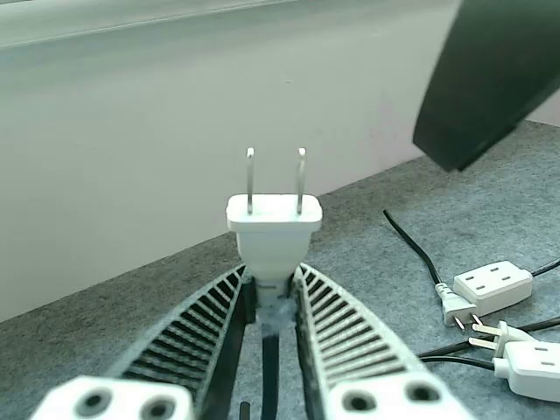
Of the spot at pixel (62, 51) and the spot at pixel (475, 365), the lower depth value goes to the spot at pixel (475, 365).
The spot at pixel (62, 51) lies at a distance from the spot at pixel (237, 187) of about 217 millimeters.
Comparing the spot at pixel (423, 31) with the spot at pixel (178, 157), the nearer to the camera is the spot at pixel (178, 157).
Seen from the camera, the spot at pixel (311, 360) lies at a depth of 84 millimeters.
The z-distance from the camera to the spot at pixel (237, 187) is 468 millimeters.
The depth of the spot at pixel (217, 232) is 476 millimeters.
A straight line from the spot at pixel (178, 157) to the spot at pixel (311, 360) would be 367 millimeters long.
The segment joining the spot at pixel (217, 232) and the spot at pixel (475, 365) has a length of 311 millimeters.
